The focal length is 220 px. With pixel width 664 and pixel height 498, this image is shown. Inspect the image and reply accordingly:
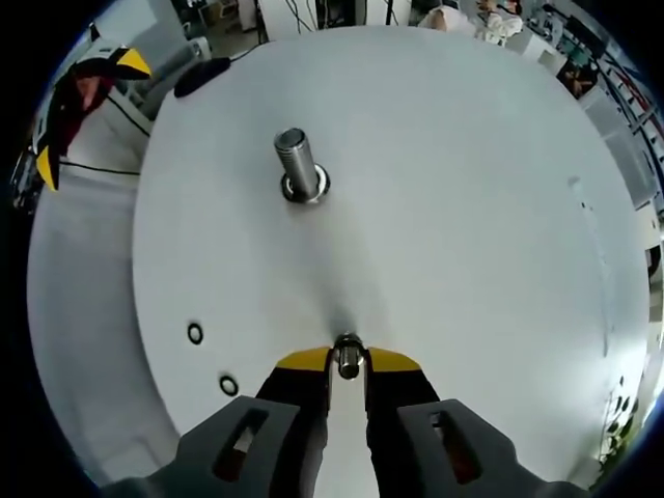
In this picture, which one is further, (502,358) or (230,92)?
(230,92)

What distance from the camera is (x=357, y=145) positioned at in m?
0.180

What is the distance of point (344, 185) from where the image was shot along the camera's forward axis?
0.563ft

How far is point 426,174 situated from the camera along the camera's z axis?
17.2 cm

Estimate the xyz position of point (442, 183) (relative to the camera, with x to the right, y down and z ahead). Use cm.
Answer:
(8.9, -6.2, 16.9)

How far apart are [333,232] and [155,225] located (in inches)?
7.70

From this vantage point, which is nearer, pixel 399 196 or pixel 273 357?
pixel 273 357

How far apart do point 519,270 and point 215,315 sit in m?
0.264

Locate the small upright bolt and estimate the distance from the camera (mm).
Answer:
(350,359), 117 mm

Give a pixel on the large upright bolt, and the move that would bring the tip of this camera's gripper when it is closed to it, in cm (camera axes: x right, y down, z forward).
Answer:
[301, 163], offset (-2.6, -11.4, -0.7)

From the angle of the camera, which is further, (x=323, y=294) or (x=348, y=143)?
(x=348, y=143)

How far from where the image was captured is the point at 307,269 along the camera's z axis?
0.158m

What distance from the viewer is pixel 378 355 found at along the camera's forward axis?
97mm

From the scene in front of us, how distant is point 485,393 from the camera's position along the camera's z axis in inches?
5.05

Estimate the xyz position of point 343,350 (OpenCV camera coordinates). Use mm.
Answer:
(3, 59, 126)

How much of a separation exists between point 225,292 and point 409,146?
20.2cm

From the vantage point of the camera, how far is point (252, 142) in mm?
188

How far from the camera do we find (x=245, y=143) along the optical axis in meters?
0.188

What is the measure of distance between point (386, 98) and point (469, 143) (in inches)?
4.04
